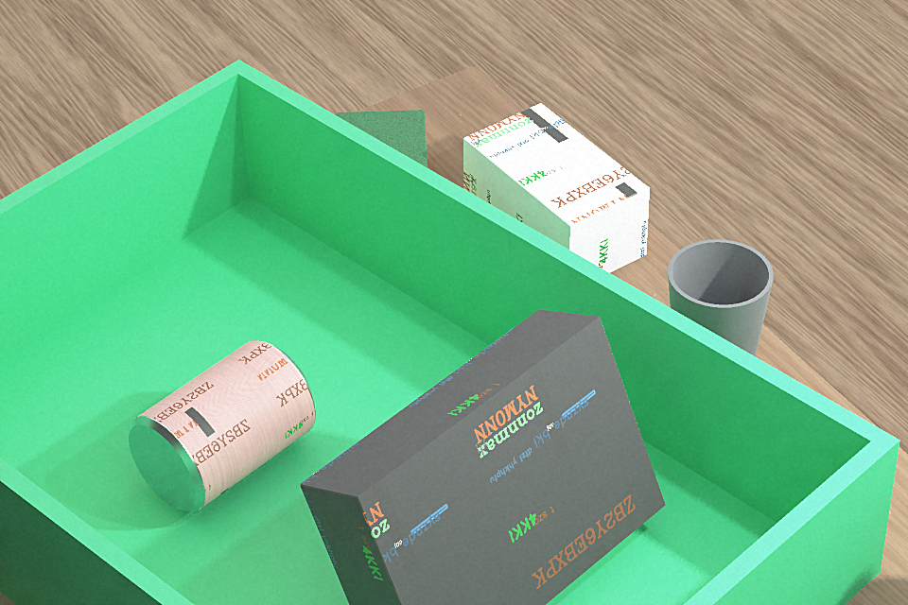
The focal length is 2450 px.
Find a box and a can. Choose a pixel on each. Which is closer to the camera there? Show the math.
Box: pixel (559, 186), depth: about 179.5 cm
Can: pixel (222, 425), depth: about 160.5 cm
Comparison: 160.5 < 179.5
Answer: can
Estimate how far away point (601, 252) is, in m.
1.800
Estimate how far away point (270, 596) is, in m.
1.579
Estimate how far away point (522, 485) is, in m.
1.518
